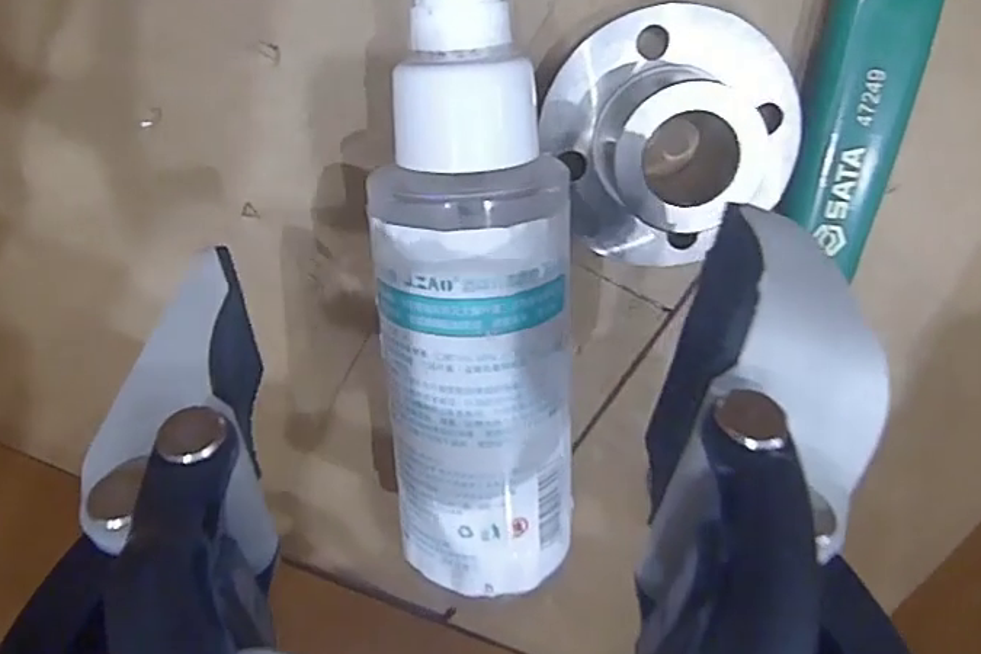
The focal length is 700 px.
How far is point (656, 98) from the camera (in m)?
0.132
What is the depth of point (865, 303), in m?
0.163
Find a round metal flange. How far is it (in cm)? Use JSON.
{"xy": [673, 114], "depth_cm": 13.3}
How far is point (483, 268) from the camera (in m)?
0.118
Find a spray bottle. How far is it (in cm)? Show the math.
Position in the image: (467, 215)
Opposite edges: (373, 251), (569, 250)
Size in the image = √((569 − 373)² + (251 − 250)²) = 196 px
True size ≈ 3.5 cm
Distance = focal length × true size ÷ size in the image = 700 × 3.5 ÷ 196 = 12.5 cm
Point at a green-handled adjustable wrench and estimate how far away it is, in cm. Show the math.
Position in the image: (868, 66)
Opposite edges: (807, 71), (913, 102)
Size in the image = √((913 − 807)² + (102 − 71)²) = 110 px
True size ≈ 2.2 cm
Distance = focal length × true size ÷ size in the image = 700 × 2.2 ÷ 110 = 14.0 cm
